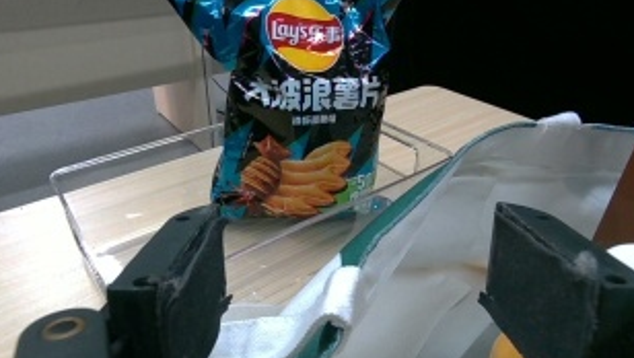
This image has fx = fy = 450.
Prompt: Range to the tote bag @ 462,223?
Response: 0.274 m.

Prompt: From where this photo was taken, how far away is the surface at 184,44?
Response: 1.576 m.

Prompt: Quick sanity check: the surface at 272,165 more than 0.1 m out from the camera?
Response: Yes.

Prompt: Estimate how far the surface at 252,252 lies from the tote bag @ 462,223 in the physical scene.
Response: 0.167 m.

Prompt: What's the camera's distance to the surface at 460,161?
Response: 0.207 m.

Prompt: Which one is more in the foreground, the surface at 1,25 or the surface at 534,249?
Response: The surface at 534,249.

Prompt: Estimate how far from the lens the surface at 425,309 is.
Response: 0.286 m.

